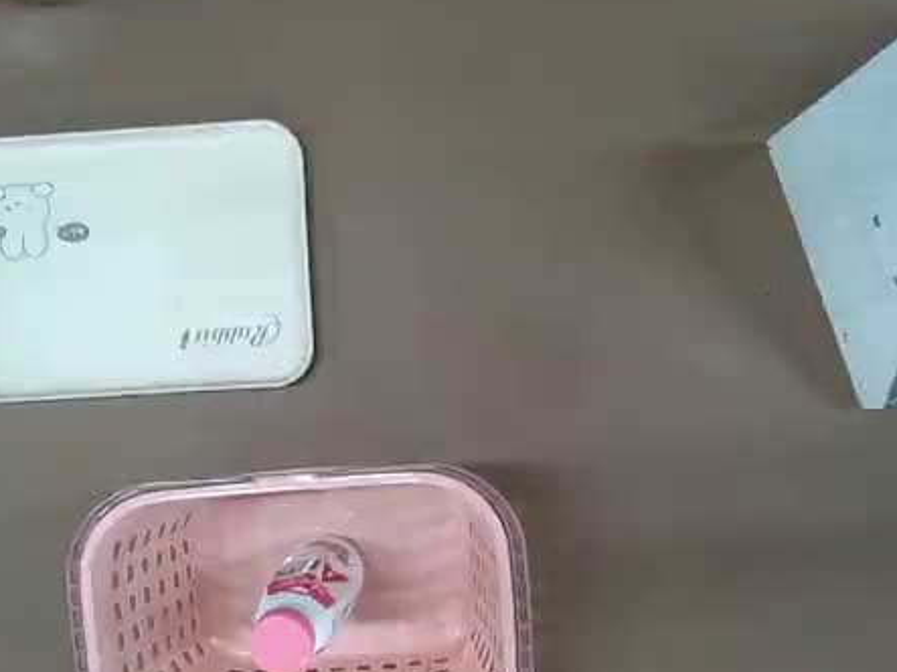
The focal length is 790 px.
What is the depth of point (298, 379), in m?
0.668
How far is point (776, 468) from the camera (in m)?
0.663
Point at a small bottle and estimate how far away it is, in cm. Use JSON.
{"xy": [312, 594], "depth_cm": 51.0}
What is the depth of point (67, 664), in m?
0.692
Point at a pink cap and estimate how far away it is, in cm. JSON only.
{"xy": [284, 634], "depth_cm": 47.1}
